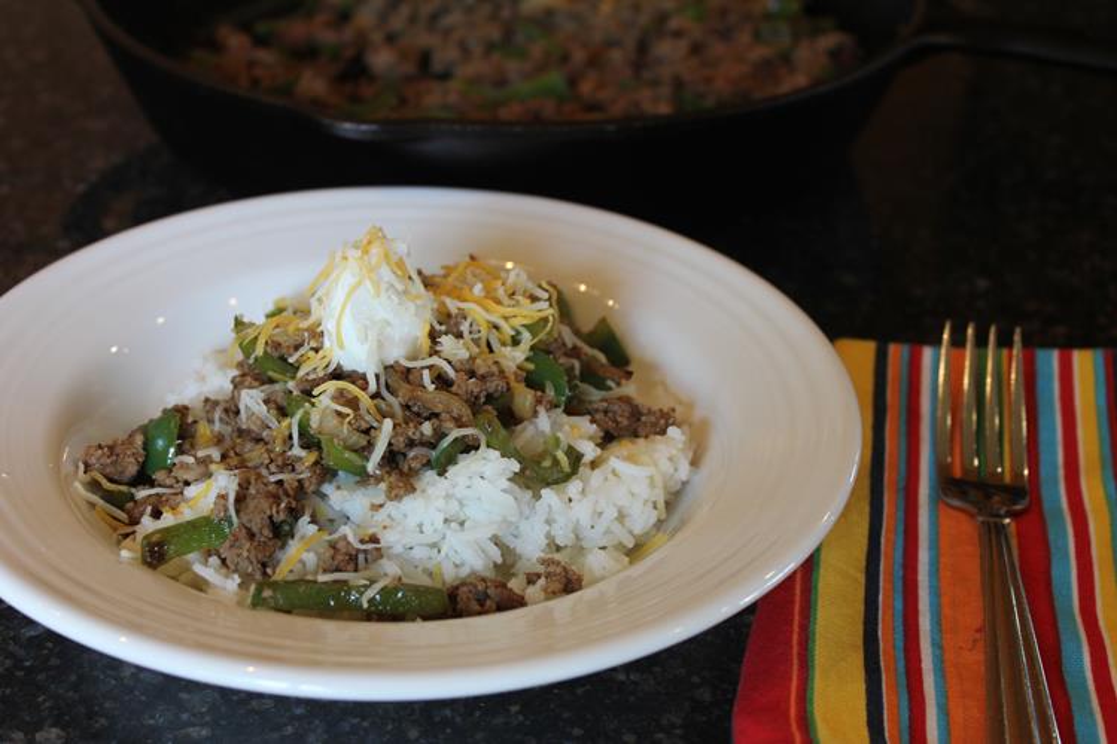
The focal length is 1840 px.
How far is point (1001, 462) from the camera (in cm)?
55.4
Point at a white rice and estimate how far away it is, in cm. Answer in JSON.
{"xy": [481, 505], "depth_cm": 50.1}
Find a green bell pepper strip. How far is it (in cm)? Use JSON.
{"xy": [352, 598], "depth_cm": 47.6}
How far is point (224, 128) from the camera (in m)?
0.642
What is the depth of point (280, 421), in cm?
50.9
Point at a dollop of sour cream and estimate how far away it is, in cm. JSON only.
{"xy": [371, 304], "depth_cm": 50.1}
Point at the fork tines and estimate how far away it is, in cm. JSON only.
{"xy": [983, 412], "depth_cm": 56.7}
